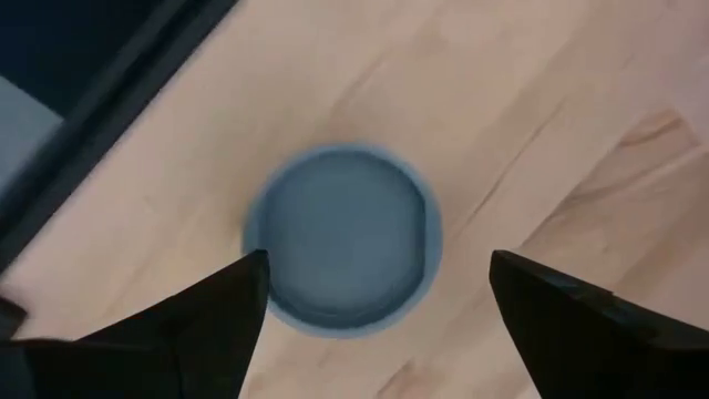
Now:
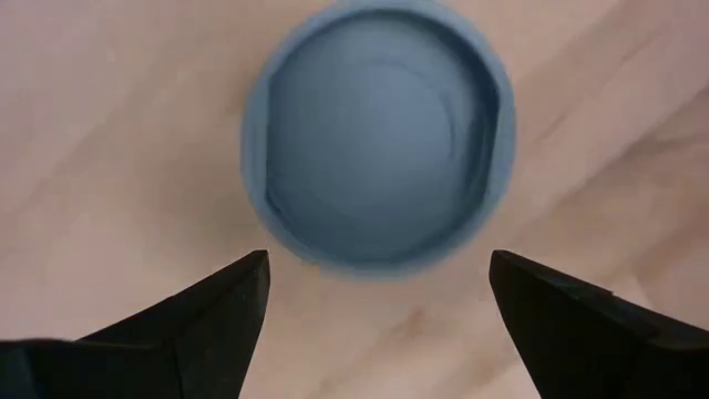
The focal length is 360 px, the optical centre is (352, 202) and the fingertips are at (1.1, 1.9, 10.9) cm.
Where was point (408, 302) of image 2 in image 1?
[396, 355]
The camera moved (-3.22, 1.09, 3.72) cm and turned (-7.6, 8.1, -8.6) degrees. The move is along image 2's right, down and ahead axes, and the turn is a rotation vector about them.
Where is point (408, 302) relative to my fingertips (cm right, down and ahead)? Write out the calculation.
Same point in image 1: (396, 355)
Lens distortion: small
With the camera's turn undone = (396, 355) rotated by (7.6, -8.1, 8.6) degrees = (325, 302)
Shift in x = 325 - 408 = -83 px
Pixels from centre = 325 - 352 = -27 px
Depth = (focal length * move right - pixels from centre * move ahead) / shift = (360 * (-3.22) - (-27) * 3.72) / (-83) = (-1159.2 - (-100.44)) / (-83) = -1058.76 / (-83) = 12.8 cm
Right of the camera = (x - centre x) * depth / focal length = (408 - 352) * 12.8 / 360 = 2.0 cm
Down from the camera = (y - centre y) * depth / focal length = (302 - 202) * 12.8 / 360 = 3.6 cm
From the fingertips = (right, down, depth) - fingertips = (2.0, 3.6, 12.8) - (1.1, 1.9, 10.9) = (0.9, 1.7, 1.9) cm
Between the fingers? no
